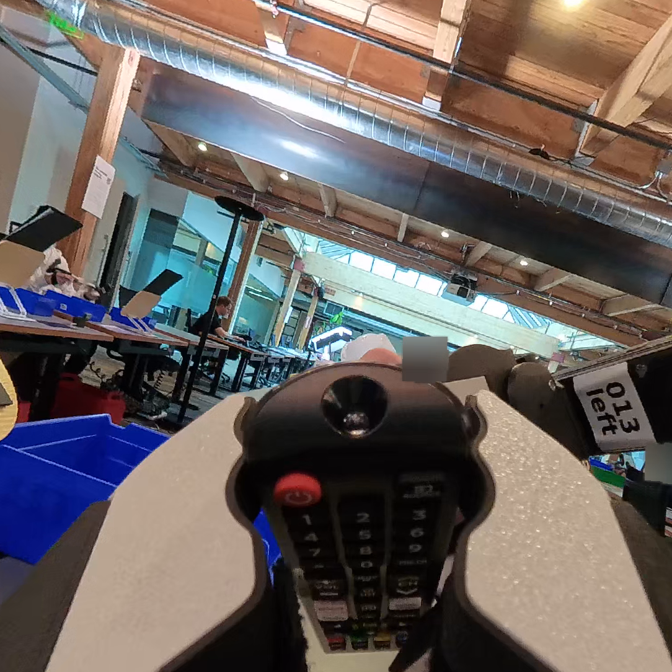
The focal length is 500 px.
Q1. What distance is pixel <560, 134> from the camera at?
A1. 412.1 cm.

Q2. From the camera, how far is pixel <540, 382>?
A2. 22.4 cm.

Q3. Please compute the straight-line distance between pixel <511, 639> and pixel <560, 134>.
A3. 464.5 cm.

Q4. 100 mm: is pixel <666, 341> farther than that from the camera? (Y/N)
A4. Y.

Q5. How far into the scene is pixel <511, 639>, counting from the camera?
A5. 5.8 cm.

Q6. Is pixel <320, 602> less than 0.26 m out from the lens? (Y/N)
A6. Y.

